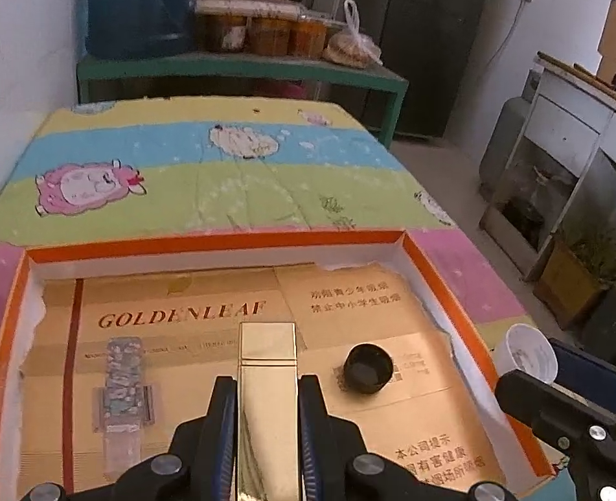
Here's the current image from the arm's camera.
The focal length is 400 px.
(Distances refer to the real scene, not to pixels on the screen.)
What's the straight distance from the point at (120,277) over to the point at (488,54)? 2.320 m.
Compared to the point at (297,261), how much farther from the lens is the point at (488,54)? 1.594 m.
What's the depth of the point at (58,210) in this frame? 0.319 m.
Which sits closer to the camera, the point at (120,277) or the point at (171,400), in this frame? The point at (171,400).
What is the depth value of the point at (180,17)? 0.771 m.
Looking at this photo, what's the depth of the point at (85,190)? 0.351 m.
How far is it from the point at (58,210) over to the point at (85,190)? 0.041 m.
